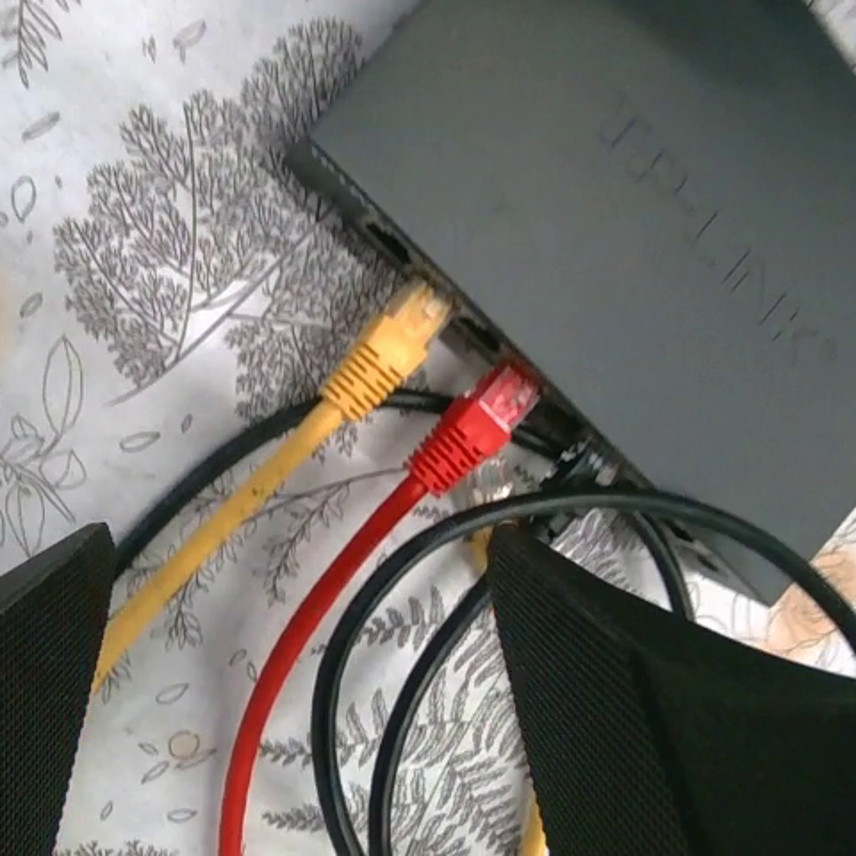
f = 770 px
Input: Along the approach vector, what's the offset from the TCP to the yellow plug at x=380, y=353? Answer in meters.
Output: 0.036 meters ahead.
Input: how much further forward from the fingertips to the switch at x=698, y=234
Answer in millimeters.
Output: Still 60 millimeters.
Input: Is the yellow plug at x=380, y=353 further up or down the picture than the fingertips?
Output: The yellow plug at x=380, y=353 is further up in the picture.
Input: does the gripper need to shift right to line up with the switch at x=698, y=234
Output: yes
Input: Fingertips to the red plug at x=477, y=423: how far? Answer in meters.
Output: Around 0.049 meters to the red plug at x=477, y=423.
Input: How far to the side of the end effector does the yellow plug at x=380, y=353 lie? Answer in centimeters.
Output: Should be 1.6 centimeters right.
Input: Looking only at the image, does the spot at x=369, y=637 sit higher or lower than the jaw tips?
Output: In the image, the spot at x=369, y=637 appears lower than the jaw tips.
